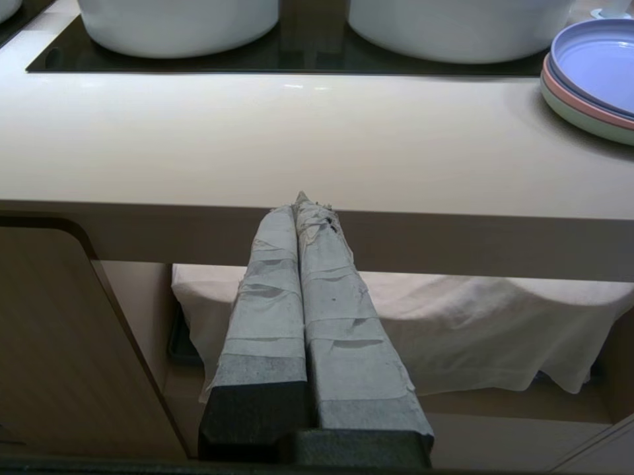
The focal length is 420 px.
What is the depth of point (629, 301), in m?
0.65
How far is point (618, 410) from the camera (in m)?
0.75
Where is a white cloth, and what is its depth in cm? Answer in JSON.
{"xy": [483, 330], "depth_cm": 67.5}
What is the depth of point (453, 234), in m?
0.40
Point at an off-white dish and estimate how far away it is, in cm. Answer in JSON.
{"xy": [148, 28], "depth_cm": 57.0}
